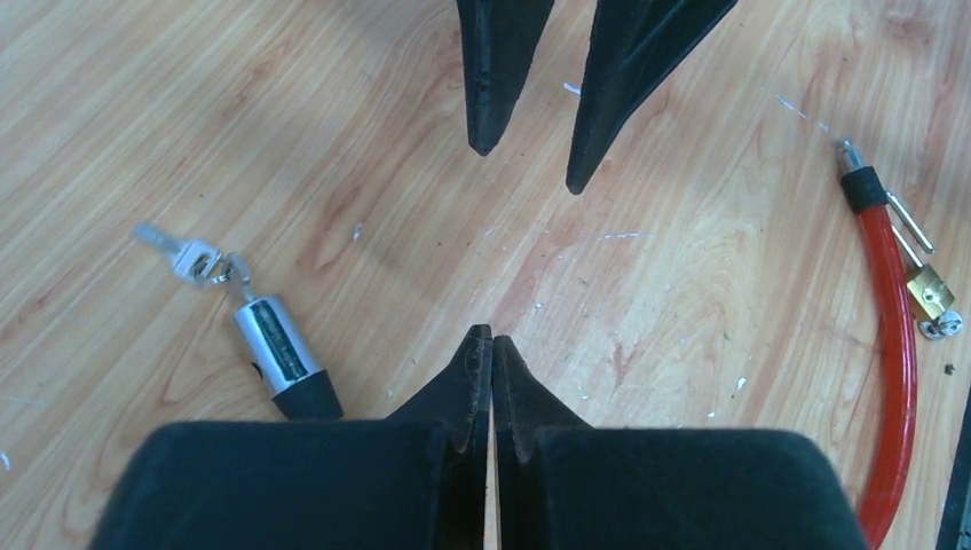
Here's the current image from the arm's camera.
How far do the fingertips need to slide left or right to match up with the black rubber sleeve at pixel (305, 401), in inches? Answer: left by 3.1in
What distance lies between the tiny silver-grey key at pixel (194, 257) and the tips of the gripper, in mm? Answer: 159mm
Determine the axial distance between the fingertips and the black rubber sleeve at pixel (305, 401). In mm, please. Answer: 11mm
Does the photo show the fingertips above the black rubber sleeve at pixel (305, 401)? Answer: yes
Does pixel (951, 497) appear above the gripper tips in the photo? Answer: no
